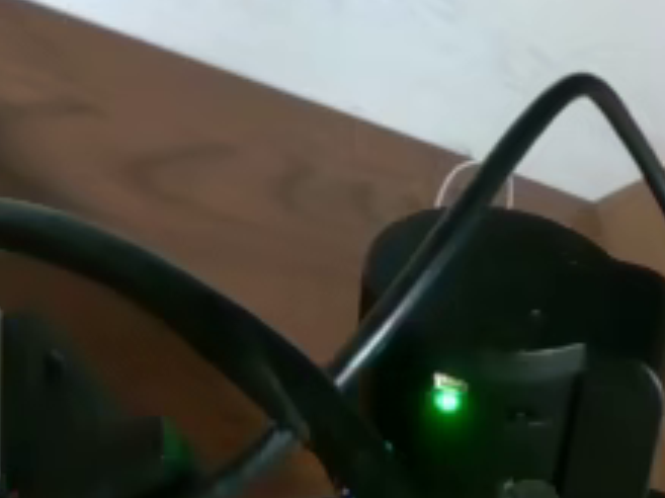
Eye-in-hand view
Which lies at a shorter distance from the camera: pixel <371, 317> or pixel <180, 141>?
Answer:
pixel <371, 317>
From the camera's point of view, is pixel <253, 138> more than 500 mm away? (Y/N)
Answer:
Y
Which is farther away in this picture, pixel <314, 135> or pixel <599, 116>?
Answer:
pixel <599, 116>
